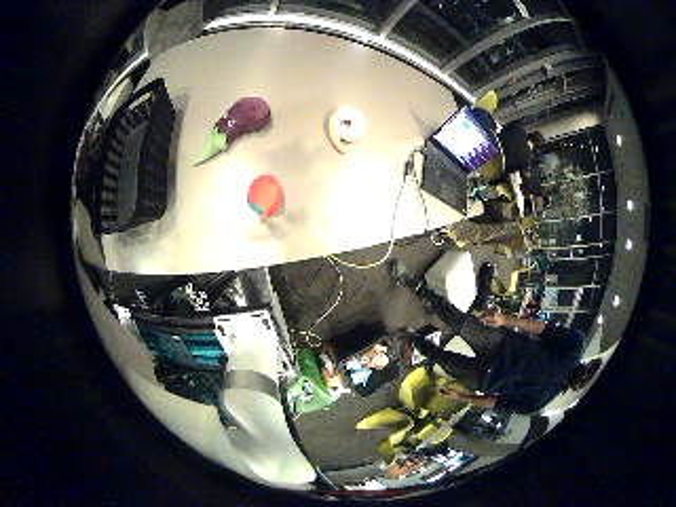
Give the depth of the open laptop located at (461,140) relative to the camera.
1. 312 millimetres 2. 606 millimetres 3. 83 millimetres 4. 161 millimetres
2.
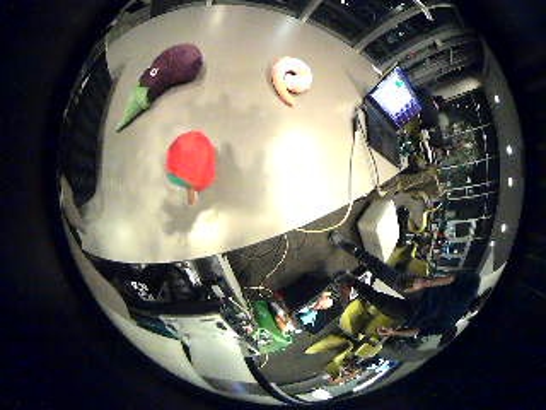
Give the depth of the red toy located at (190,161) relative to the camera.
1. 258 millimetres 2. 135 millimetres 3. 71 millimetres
2.
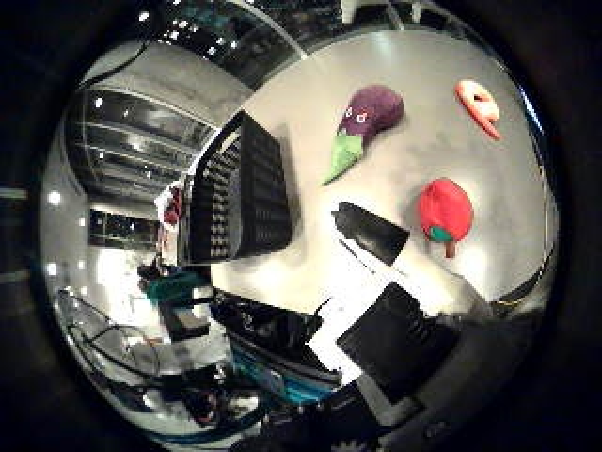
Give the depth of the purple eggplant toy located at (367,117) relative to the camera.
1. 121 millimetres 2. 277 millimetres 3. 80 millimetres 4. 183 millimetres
4.
